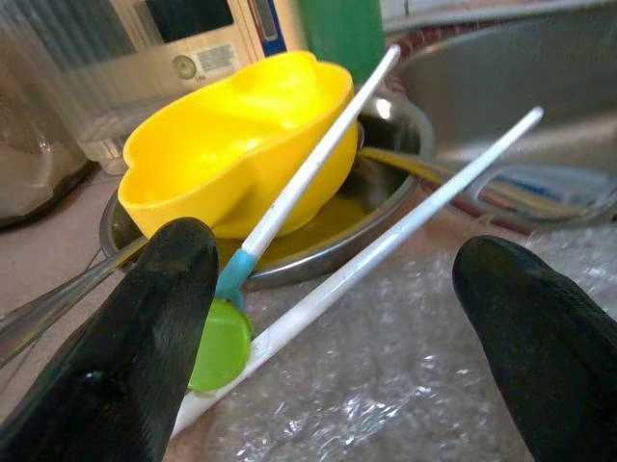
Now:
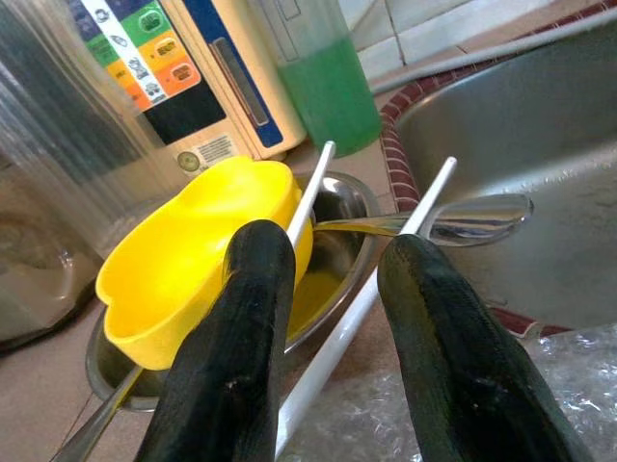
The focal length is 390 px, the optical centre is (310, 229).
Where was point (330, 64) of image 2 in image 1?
out of view
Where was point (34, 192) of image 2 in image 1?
[14, 63]
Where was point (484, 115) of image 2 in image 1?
[477, 74]
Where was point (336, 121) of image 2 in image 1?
[347, 48]
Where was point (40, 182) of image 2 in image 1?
[23, 52]
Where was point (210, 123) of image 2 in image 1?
[215, 28]
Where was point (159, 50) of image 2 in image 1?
out of view
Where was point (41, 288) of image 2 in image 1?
[18, 171]
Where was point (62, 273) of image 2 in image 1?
[40, 160]
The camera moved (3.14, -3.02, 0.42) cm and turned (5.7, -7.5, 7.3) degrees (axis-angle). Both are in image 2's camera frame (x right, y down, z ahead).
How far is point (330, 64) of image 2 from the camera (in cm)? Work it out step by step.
Match in image 1: out of view, so can't triangulate
Depth ≈ 28.0 cm
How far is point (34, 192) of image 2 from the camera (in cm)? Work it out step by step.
Match in image 1: (14, 63)
Lens distortion: small
Without the rotation = (14, 63) rotated by (-5.7, 7.5, -7.3) degrees = (81, 150)
Shift in x = 81 - 34 = 47 px
Pixels from centre = 81 - 310 = -229 px
Depth = (focal length · move right - pixels from centre · move ahead) / shift = (390 · 3.14 - (-229) · 0.42) / 47 = (1224.6 - (-96.18)) / 47 = 1320.78 / 47 = 28.1 cm
